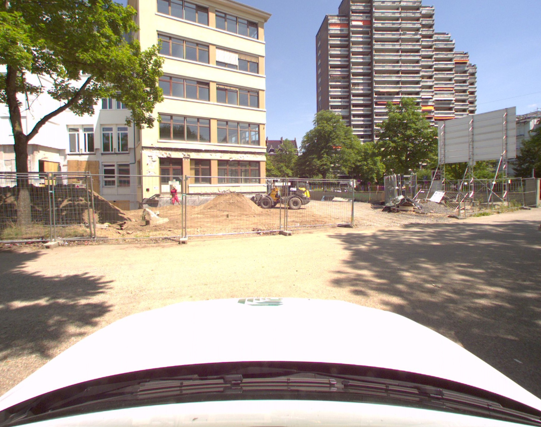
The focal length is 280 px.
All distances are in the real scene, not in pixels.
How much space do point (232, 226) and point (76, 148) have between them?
27.7 meters

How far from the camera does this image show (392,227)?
12.1 meters

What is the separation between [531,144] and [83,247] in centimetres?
5012

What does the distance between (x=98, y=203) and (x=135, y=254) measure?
8449 mm

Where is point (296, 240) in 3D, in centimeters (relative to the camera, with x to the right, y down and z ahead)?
(79, 82, 877)

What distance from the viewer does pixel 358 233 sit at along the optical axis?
10.1 m

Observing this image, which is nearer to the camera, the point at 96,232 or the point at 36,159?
the point at 96,232

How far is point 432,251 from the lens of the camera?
23.4 feet

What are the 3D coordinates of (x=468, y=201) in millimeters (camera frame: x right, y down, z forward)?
(14481, -930, 21058)

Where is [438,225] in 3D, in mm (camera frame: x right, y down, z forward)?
(7125, 462, 12243)

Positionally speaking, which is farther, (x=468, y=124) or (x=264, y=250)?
(x=468, y=124)

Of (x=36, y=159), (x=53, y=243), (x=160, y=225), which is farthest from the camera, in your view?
(x=36, y=159)

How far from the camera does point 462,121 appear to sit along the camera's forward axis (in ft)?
72.4

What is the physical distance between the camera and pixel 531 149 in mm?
37206

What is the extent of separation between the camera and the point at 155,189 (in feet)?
83.4

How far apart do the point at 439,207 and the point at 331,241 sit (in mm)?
13730

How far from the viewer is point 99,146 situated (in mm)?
29251

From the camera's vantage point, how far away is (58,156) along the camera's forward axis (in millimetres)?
29184

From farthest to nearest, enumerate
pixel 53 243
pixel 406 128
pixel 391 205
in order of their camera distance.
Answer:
pixel 406 128 > pixel 391 205 > pixel 53 243

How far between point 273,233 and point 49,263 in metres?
6.37

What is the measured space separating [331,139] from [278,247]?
39.4m

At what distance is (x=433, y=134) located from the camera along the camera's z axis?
27335mm

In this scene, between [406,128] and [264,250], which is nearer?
[264,250]
